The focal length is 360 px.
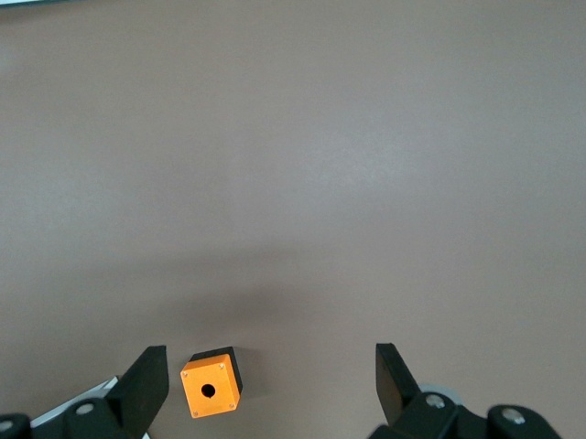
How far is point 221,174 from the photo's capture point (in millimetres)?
580

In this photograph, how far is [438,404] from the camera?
101 millimetres

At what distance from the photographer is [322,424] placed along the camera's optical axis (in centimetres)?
60.1

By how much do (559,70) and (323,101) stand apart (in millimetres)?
371

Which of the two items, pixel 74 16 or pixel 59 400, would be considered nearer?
pixel 74 16

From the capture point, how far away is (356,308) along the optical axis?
1.922 ft

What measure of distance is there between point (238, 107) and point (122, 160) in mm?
213

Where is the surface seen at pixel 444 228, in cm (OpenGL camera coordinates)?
(24.2, -1.2, -57.2)

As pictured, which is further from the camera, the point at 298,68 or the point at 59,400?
the point at 59,400

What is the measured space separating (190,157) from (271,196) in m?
0.147

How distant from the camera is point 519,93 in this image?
55.4 centimetres

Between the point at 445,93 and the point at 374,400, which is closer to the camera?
the point at 445,93

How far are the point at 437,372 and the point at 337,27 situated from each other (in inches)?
23.08

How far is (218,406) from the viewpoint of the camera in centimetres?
54.7

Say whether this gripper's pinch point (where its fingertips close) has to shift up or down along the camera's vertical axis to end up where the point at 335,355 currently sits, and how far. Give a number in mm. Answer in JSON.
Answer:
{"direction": "down", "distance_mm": 166}

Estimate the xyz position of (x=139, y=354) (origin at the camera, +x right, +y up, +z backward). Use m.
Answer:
(-0.268, -0.230, -0.605)

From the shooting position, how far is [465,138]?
0.562 meters

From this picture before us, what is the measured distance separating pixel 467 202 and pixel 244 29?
0.453 metres

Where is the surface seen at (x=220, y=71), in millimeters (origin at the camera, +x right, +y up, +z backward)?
(-121, 241, -570)

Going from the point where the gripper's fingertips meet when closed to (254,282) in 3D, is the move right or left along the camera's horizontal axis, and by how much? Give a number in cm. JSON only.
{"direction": "left", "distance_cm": 5.8}

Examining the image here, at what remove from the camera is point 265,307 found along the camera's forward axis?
592 mm

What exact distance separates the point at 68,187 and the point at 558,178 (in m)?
0.802

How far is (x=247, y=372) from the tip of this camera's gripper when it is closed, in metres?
0.484

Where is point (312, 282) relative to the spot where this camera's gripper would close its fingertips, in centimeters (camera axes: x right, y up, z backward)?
(4.0, -4.1, -42.2)

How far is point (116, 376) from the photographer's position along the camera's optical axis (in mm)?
608
